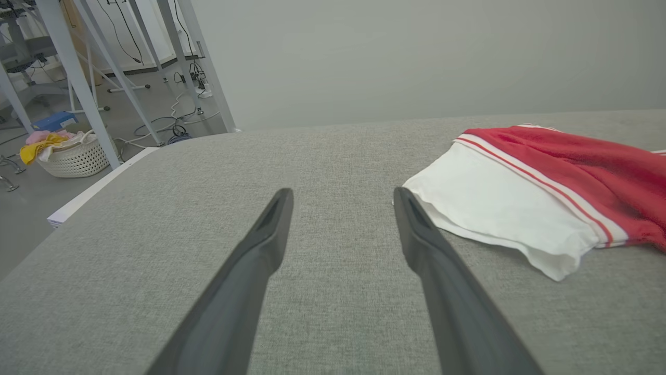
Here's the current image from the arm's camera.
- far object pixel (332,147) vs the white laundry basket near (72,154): white laundry basket near (72,154)
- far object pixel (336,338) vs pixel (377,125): pixel (377,125)
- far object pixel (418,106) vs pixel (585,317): pixel (418,106)
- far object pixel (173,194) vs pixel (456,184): pixel (173,194)
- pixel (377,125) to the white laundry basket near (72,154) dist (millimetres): 1220
